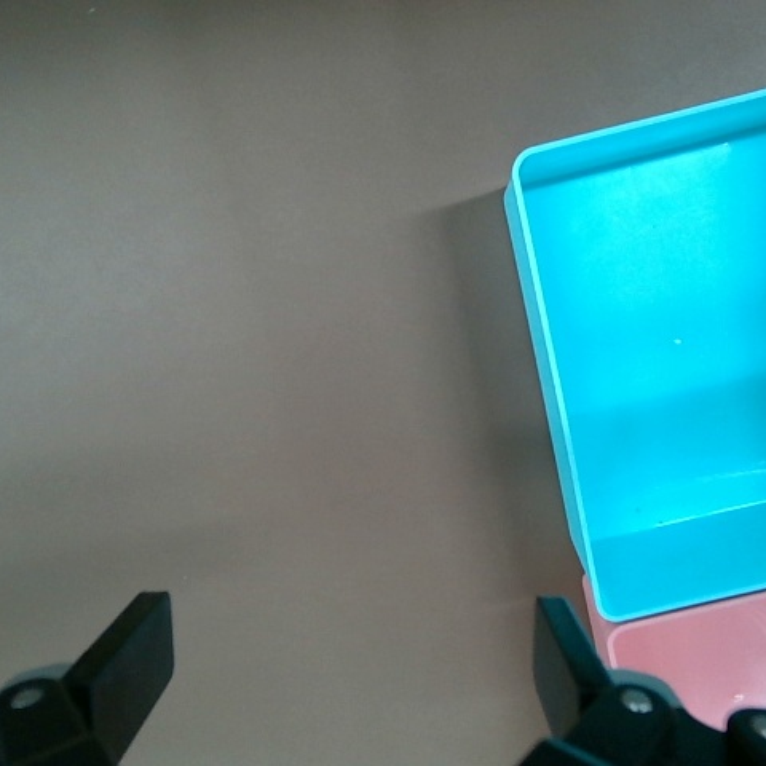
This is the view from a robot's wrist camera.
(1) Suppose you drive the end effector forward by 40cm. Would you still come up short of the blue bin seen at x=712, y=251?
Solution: no
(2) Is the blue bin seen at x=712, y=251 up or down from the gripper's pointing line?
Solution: up
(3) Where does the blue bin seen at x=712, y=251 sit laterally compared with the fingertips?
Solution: right by 257mm
